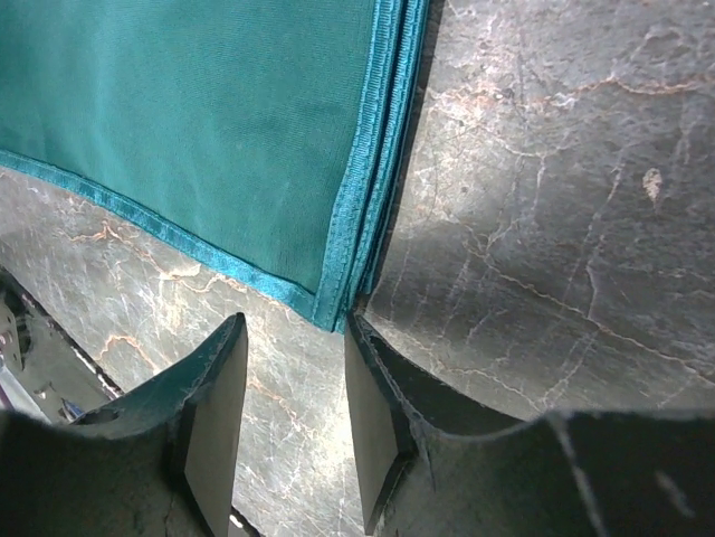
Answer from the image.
the cloth at [209, 112] left-right offset relative to the gripper: left: 3.0 cm
approach-axis distance from the fingertips to the cloth at [209, 112]: 6.6 cm
